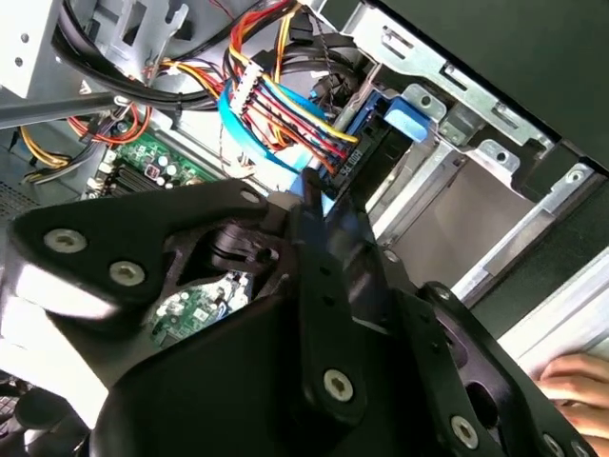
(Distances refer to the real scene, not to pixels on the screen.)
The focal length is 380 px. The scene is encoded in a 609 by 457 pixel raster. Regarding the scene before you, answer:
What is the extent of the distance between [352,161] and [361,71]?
4.96 inches

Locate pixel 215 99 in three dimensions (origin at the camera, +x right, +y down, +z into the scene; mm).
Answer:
(-54, -78, 231)

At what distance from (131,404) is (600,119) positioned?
5.85 inches

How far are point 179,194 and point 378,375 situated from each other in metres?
0.064

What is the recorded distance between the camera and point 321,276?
9.2 centimetres

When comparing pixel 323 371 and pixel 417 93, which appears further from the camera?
pixel 417 93

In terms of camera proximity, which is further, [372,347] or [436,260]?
[436,260]

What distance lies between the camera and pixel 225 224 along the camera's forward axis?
0.100m

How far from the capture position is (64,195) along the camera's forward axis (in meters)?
0.334

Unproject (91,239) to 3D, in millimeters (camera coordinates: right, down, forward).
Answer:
(-40, 2, 70)

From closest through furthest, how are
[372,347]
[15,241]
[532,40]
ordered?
1. [15,241]
2. [372,347]
3. [532,40]

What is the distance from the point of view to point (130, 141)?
308 mm

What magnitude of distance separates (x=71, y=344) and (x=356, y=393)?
0.049 m

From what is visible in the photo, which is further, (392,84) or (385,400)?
(392,84)

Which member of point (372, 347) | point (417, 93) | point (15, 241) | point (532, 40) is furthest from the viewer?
point (417, 93)

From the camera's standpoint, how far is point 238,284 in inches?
13.65

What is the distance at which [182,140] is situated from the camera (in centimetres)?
31.2

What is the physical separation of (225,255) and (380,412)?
58 mm

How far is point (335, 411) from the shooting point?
0.061 meters

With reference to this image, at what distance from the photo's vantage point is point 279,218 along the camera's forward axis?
0.387 ft

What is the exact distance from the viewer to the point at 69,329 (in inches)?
2.54

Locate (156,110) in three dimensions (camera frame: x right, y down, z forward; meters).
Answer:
(-0.117, -0.093, 0.299)
